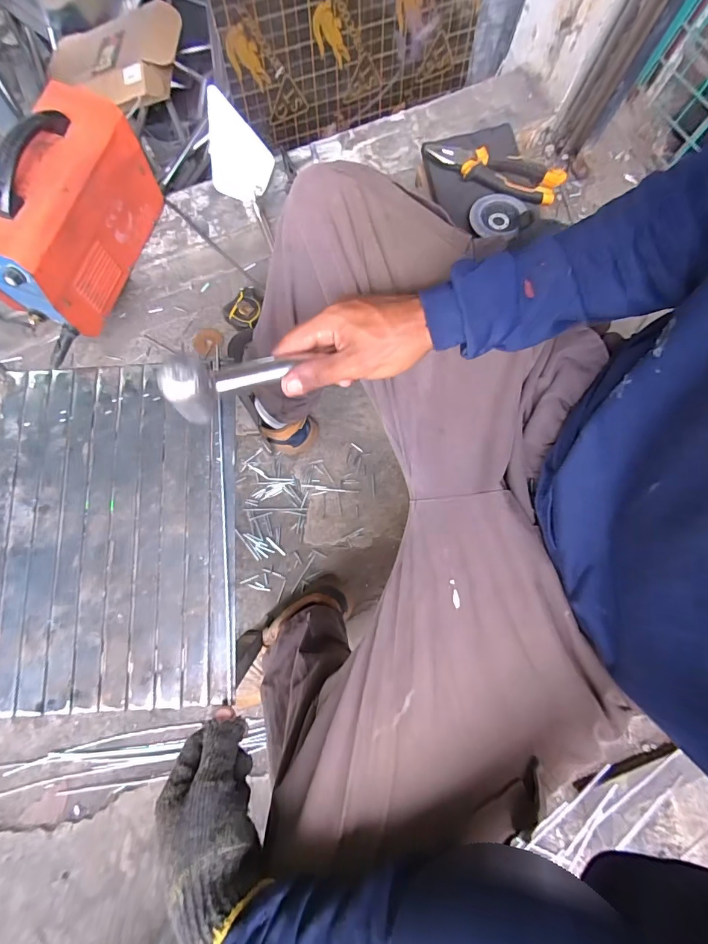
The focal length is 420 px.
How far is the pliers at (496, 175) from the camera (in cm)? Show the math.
Edge pixels: (423, 148), (559, 188)
True span across the view ≈ 20.4 cm
Span in the image = √((559 - 423)² + (188 - 148)²) = 142 px
Depth = focal length × true span / span in the image = 420 × 20.4 / 142 = 60.3 cm
